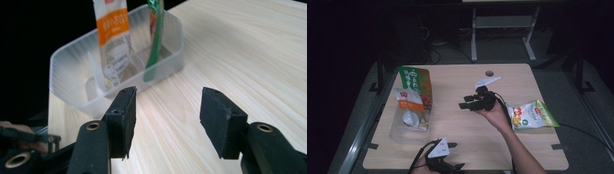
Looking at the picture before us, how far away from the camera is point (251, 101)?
0.238 metres

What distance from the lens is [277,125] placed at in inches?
8.17

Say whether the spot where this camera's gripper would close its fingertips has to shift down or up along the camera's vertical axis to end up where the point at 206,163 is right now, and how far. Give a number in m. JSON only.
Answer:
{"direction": "down", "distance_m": 0.092}

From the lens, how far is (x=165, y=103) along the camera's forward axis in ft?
0.915

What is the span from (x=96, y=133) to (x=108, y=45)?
209 millimetres

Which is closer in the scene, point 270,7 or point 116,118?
point 116,118

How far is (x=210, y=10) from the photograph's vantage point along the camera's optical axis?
0.429m

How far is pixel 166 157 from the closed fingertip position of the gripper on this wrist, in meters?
0.143

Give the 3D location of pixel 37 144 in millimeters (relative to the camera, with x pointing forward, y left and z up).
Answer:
(185, 136, -67)

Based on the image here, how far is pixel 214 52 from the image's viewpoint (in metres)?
0.324

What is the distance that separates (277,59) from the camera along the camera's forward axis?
27.0 centimetres

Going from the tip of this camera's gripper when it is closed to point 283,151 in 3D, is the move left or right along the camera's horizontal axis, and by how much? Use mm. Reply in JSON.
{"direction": "right", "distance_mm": 36}

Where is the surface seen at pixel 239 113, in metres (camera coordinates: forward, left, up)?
(0.070, -0.039, -0.012)

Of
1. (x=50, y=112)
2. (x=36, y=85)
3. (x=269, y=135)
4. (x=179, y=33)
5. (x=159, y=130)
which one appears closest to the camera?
(x=269, y=135)

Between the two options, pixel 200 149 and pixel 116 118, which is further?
pixel 200 149

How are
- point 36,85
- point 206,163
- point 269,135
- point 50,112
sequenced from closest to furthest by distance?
point 269,135
point 206,163
point 50,112
point 36,85

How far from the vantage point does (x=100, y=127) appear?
0.216ft

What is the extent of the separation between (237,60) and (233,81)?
5.3 centimetres

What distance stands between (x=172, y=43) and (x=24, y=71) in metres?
0.947

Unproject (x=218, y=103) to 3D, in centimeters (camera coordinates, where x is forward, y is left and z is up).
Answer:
(8.0, -3.3, -0.9)

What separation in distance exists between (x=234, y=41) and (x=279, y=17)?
11.4 cm

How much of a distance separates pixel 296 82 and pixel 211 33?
0.629 ft

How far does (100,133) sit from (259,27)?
396mm

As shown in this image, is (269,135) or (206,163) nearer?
(269,135)

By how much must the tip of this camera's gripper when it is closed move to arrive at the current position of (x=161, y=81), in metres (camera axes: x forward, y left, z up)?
(0.201, -0.007, 0.017)

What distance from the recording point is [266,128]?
0.216 feet

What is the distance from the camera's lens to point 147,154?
0.232 meters
